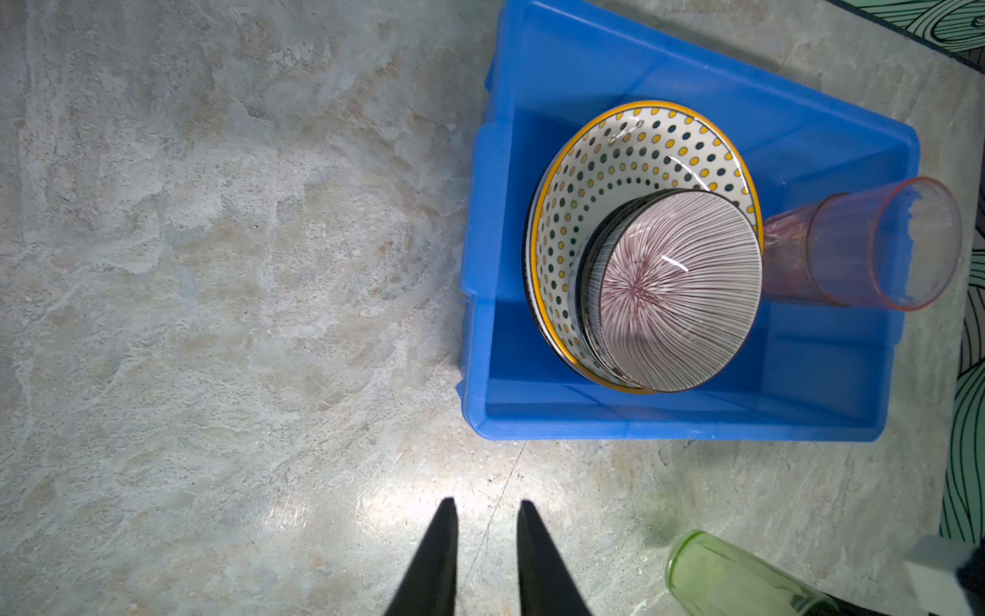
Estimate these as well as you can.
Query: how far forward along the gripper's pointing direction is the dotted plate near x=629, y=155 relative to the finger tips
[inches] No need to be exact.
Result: Something like 9 inches.
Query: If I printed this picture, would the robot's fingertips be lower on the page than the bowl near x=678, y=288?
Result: Yes.
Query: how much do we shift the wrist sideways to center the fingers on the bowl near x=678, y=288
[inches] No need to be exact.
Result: Estimate: 6 inches right.
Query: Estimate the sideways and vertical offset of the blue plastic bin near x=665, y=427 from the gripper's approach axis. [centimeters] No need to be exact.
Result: Move 12 centimeters right and 8 centimeters down.
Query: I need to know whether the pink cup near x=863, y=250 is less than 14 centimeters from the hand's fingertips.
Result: no
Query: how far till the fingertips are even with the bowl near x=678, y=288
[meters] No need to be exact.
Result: 0.17 meters in the pointing direction.
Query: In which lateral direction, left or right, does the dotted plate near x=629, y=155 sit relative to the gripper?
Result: Right, no doubt.
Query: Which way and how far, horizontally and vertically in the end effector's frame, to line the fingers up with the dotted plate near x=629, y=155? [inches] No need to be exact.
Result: Go 5 inches right and 3 inches up.
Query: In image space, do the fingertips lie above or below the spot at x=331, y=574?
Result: In the 2D image, the fingertips are above the spot at x=331, y=574.
